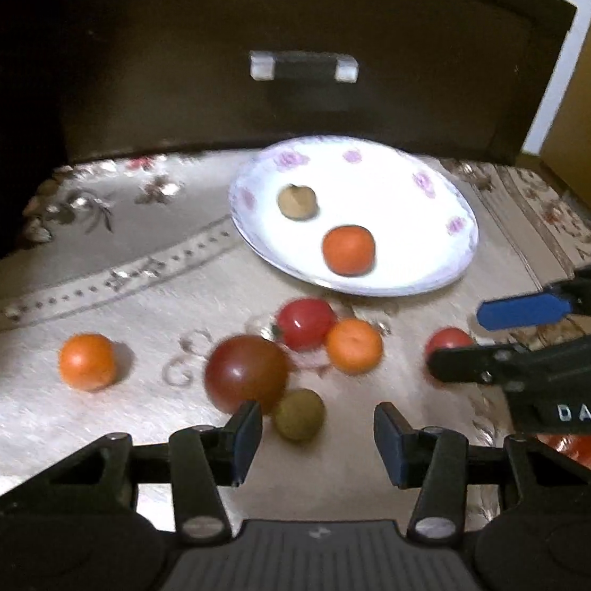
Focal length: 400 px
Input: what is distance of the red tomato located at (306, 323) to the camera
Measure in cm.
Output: roughly 21.2 cm
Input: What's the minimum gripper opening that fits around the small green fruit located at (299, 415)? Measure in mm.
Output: roughly 25 mm
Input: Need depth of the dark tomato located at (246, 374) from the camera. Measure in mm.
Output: roughly 174 mm
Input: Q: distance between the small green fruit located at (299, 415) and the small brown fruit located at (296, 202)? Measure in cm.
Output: roughly 15.3 cm
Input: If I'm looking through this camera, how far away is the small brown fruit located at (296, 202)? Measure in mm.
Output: roughly 268 mm
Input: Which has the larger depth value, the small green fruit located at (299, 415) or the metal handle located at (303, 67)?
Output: the metal handle
